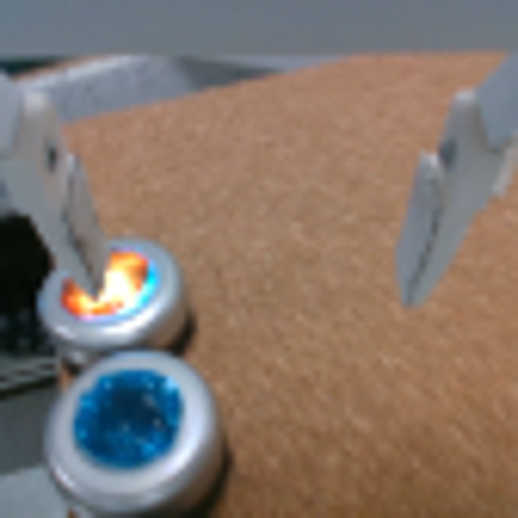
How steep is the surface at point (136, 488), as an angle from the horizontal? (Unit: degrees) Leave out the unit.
16
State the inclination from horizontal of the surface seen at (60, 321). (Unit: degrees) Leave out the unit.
18
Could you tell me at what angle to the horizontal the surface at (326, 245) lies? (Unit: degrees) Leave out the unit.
0
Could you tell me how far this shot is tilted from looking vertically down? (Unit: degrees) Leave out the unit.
44
